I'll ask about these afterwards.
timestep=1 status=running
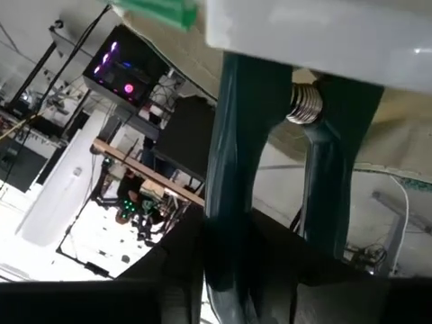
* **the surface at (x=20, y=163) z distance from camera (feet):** 7.9
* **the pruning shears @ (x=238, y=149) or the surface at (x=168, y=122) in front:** pruning shears @ (x=238, y=149)
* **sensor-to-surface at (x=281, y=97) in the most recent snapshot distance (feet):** 0.3
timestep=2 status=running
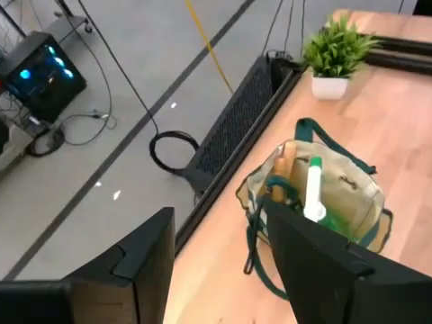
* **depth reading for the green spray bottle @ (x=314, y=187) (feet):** 1.2
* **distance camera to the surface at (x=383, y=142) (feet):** 1.8
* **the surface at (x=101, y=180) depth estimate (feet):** 5.8
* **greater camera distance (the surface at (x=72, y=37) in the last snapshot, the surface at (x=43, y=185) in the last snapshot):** surface at (x=72, y=37) in the last snapshot
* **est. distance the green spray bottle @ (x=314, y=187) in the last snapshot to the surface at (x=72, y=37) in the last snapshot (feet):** 10.3
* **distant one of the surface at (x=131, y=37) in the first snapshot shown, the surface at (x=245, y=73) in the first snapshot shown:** surface at (x=131, y=37) in the first snapshot shown
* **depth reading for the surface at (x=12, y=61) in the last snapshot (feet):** 6.3
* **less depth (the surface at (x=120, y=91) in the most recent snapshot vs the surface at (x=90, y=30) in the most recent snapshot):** surface at (x=120, y=91) in the most recent snapshot
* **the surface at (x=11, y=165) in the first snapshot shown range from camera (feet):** 7.7
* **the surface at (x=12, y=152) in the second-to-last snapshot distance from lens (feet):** 7.7
